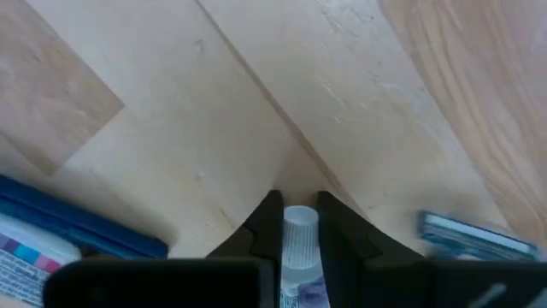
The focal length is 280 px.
I need the actual distance from the small white-capped tube @ (x=298, y=235) to pixel (x=532, y=71), not the on-screen one.
Answer:
94 millimeters.
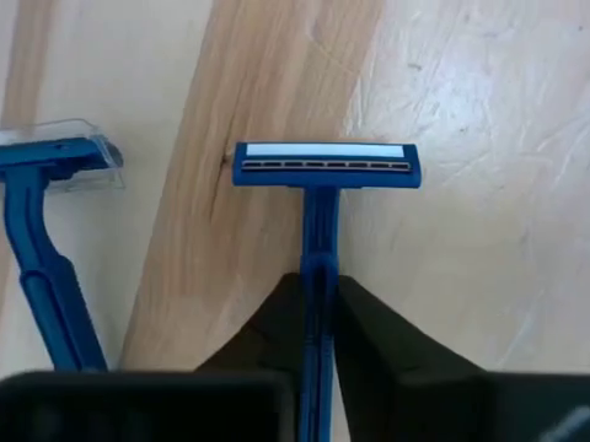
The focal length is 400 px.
I need the actual distance from the dark-blue razor @ (x=326, y=165) to pixel (x=515, y=194), not the on-screen one.
Answer:
43 millimeters.
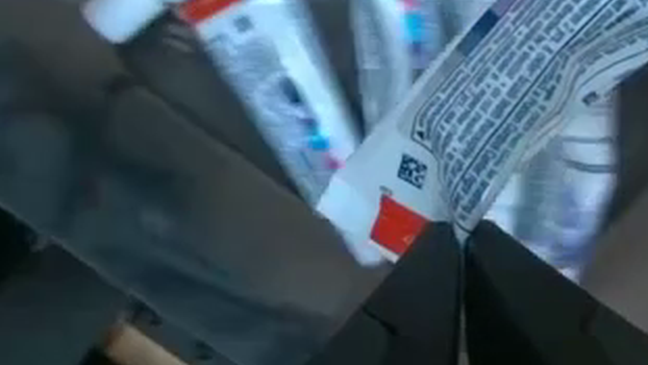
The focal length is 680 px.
I need the actual distance from pixel (x=169, y=278) to the squeeze tube @ (x=563, y=7), not the on-screen one.
Answer:
178 millimeters.
